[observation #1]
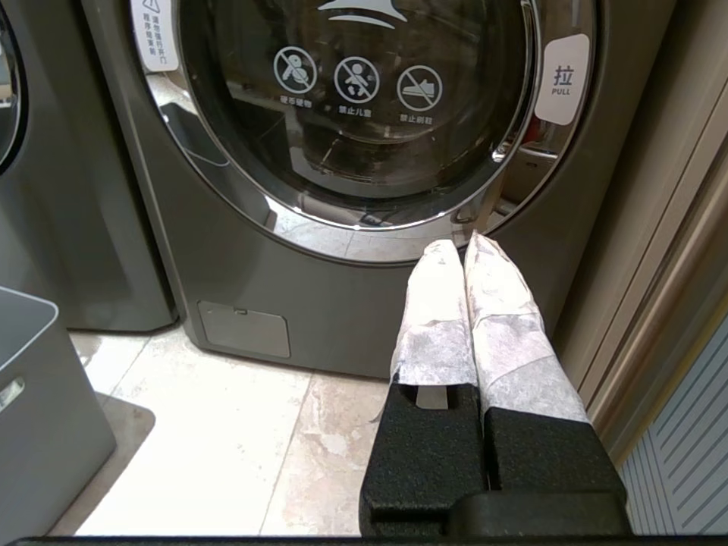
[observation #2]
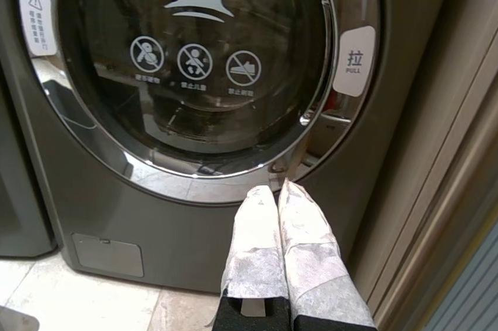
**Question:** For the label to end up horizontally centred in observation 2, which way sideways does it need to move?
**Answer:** left

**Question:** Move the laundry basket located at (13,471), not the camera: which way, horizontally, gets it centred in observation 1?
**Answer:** right

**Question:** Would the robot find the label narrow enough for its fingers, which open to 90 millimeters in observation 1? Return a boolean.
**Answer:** true

